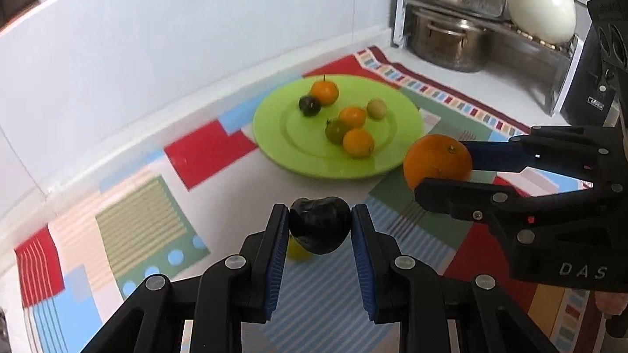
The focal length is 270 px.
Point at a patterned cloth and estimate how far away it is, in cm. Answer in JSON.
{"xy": [172, 214], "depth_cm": 25.1}
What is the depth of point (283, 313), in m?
0.18
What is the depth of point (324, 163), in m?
0.29
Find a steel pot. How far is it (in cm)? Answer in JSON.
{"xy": [448, 42], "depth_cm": 46.9}
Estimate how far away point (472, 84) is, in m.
0.46
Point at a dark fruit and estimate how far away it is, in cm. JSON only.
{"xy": [318, 225], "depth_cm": 11.2}
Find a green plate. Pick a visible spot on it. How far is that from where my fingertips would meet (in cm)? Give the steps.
Where the fingertips would meet: pixel (318, 213), depth: about 13.1 cm
Green plate: pixel (292, 139), depth: about 33.2 cm
Ahead = object depth - fingertip depth = 33.2 - 13.1 = 20.1 cm
Right of the fingertips: about -3.3 cm
Down from the fingertips: about -3.9 cm
Distance = sqrt(ahead^2 + right^2 + down^2) = sqrt(20.1^2 + (-3.3)^2 + (-3.9)^2) = 20.7 cm
